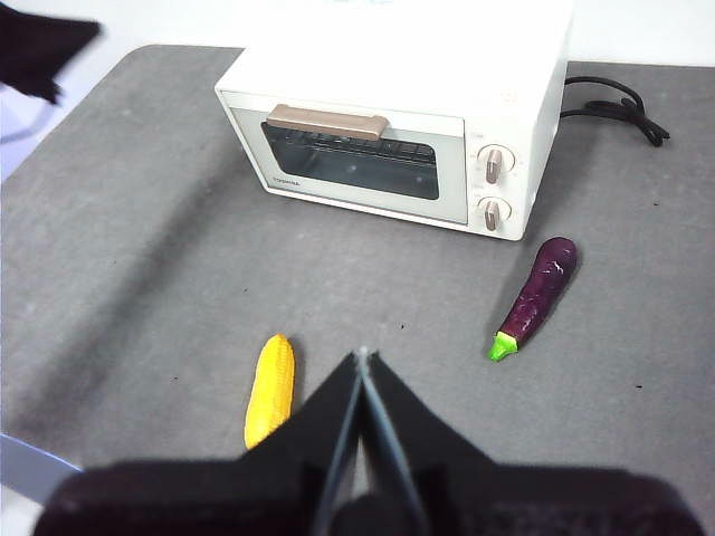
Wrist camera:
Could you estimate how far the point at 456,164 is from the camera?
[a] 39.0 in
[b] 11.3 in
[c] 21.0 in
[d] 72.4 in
[c]
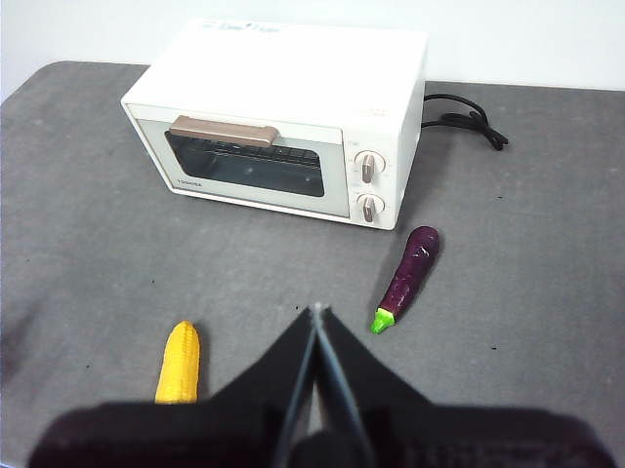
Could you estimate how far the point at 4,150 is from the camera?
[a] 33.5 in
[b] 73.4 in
[a]
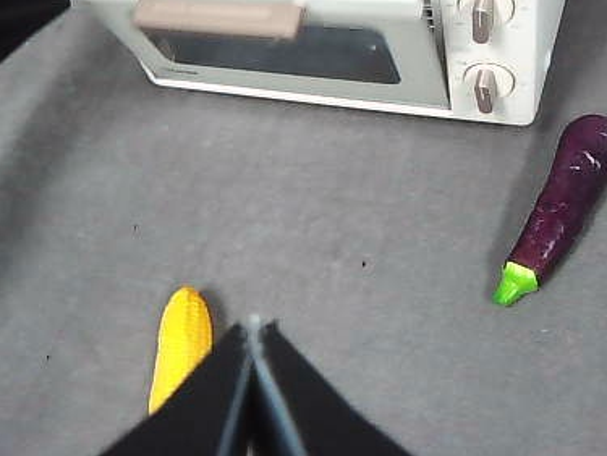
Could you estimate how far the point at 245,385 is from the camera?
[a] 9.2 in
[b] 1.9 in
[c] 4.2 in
[c]
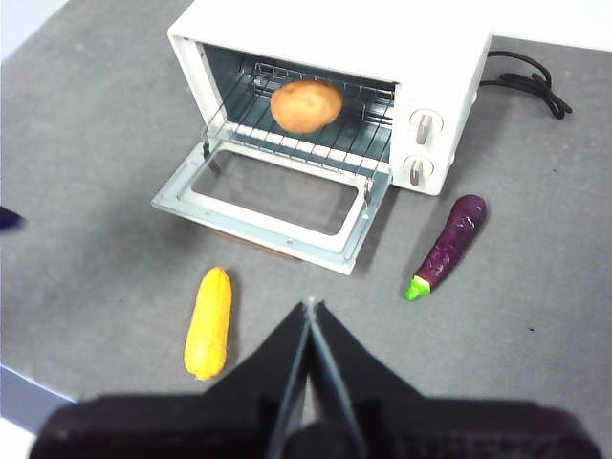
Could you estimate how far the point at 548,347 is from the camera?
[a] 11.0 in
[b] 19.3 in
[b]
